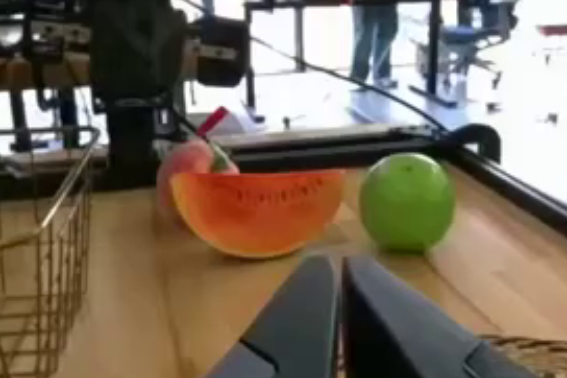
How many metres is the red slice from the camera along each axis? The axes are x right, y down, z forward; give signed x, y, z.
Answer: -0.026, 0.026, 0.552
